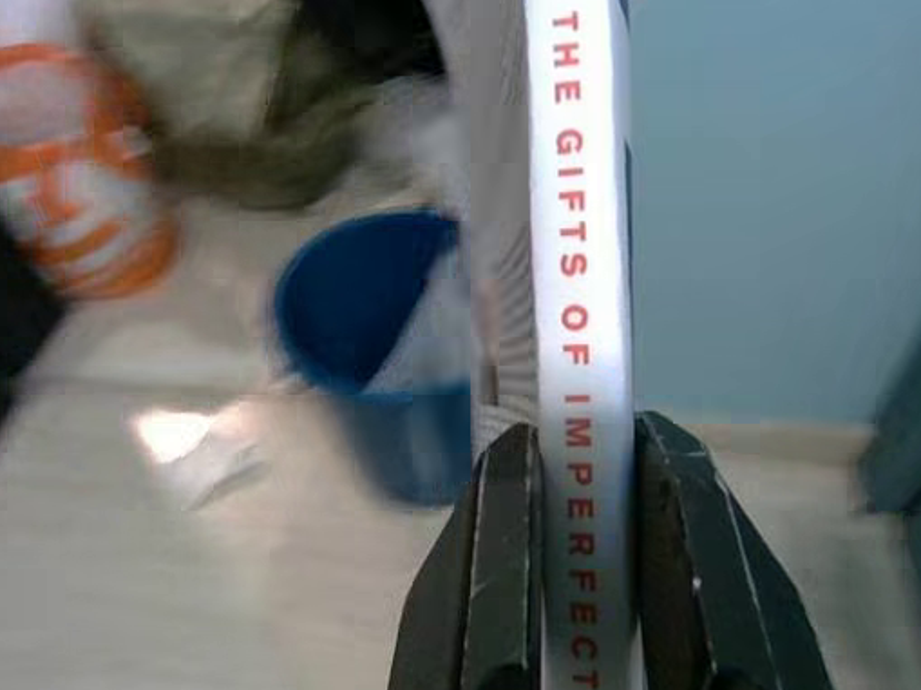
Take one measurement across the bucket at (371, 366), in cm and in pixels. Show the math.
Real span ≈ 31.0 cm
Edge pixels: (361, 220), (381, 487)
Span in pixels = √((381 - 361)² + (487 - 220)²) = 268 px
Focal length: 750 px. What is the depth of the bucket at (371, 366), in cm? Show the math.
Distance = focal length × real span / span in pixels = 750 × 31.0 / 268 = 86.8 cm
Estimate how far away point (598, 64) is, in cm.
8.6
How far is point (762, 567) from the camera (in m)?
0.073
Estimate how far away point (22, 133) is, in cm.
92.3
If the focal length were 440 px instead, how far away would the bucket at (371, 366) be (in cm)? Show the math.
Distance = focal length × real span / span in pixels = 440 × 31.0 / 268 = 50.9 cm
